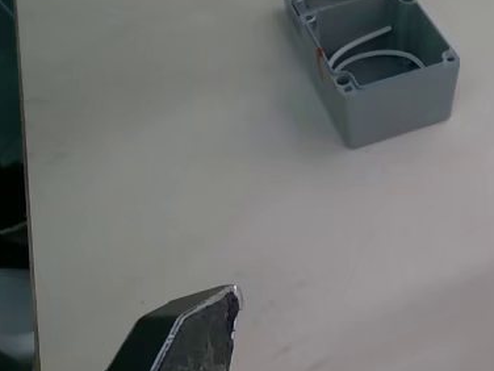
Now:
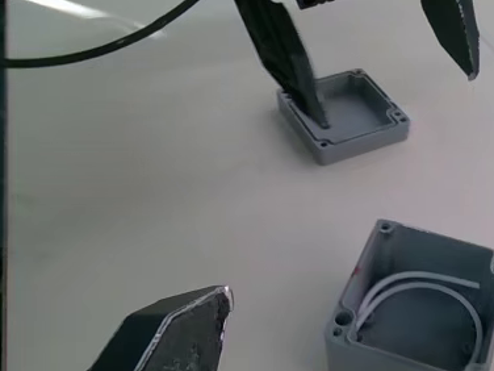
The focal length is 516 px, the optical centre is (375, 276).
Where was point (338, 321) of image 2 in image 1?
moved
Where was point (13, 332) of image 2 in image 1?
[34, 220]
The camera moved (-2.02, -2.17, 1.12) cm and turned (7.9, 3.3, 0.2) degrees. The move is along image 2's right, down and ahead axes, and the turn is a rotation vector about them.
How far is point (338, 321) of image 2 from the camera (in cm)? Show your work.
In image 1: it moved, so can't triangulate
Estimated depth ≈ 23.0 cm
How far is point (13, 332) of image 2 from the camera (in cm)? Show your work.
In image 1: (34, 220)
Lens distortion: too large to triangulate
Estimated depth ≈ 27.7 cm
